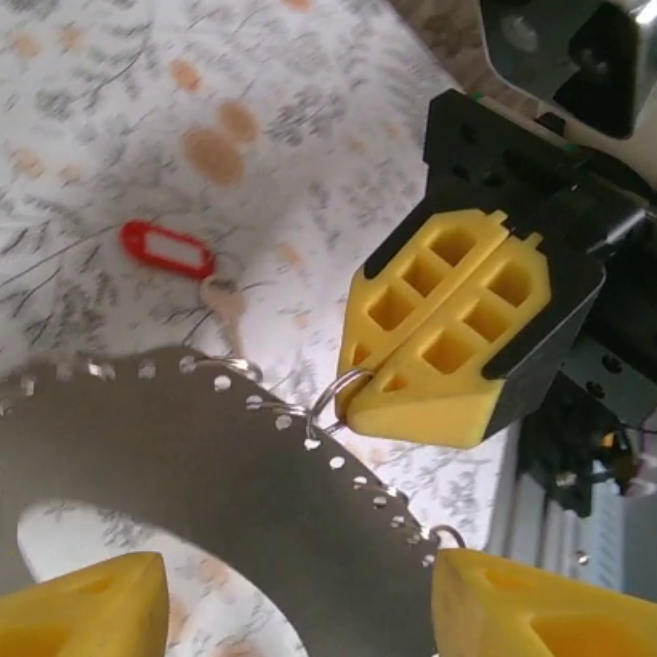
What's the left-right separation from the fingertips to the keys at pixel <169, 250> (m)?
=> From here, 0.06 m left.
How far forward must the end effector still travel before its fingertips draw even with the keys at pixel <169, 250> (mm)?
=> Approximately 215 mm.
